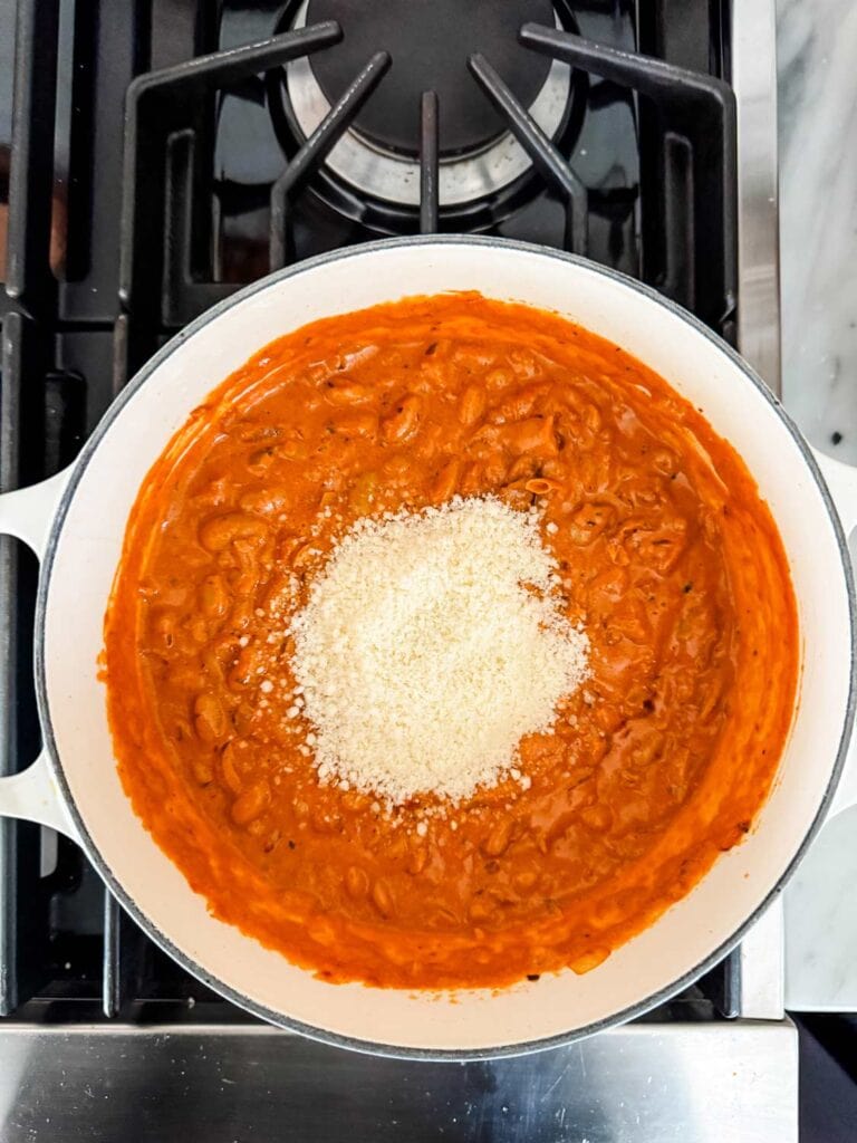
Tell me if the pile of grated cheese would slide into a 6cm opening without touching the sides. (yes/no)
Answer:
No
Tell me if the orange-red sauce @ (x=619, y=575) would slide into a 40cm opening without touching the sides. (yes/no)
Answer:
Yes
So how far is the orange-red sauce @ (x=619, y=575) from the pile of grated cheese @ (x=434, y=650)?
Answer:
Around 6.4cm
